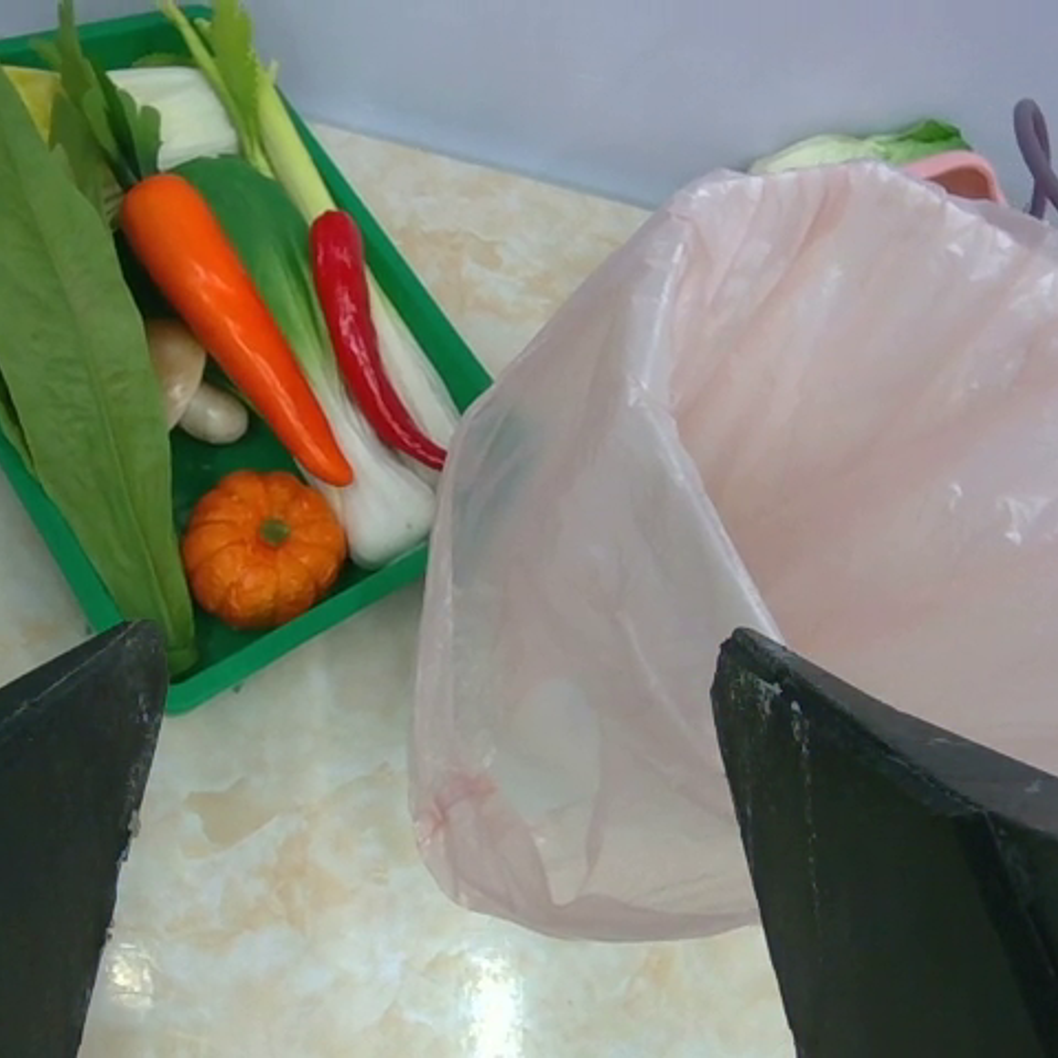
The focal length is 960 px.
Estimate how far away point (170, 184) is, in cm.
45.7
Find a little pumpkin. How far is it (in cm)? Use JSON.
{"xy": [267, 547], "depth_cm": 44.8}
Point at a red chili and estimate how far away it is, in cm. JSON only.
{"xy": [362, 331], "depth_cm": 49.0}
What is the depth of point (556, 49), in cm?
62.6
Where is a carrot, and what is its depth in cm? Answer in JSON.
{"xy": [230, 309], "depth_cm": 44.9}
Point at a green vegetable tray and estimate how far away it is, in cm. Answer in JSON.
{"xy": [243, 655], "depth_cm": 41.6}
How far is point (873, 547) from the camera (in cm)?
39.3
